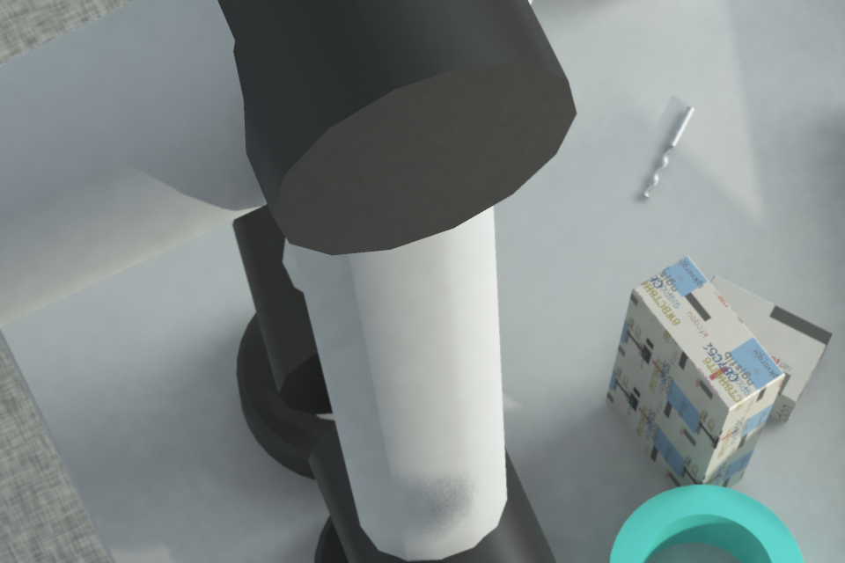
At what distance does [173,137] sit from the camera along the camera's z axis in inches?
25.87

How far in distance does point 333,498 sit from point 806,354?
1.069ft

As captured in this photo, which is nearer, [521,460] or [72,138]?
[72,138]

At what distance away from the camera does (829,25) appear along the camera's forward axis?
4.653 ft

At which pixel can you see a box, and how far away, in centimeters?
[691,380], 114.6 centimeters

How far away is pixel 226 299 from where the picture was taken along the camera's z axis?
1.318m

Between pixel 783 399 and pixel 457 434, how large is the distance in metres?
0.394

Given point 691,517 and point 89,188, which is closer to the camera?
point 89,188

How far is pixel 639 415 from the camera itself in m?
1.248

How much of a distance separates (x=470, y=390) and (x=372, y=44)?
29.8 centimetres

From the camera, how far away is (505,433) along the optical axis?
1.281 metres

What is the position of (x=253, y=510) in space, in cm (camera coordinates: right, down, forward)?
(-10.0, 13.6, 125.6)

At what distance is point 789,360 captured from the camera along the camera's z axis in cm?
127.0

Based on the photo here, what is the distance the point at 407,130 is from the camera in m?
0.638

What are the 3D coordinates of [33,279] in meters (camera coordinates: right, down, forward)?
(-0.126, -0.001, 0.683)

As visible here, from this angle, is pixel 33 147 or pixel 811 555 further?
pixel 811 555

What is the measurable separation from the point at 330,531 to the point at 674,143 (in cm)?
35.4

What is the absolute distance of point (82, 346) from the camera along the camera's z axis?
1.302m
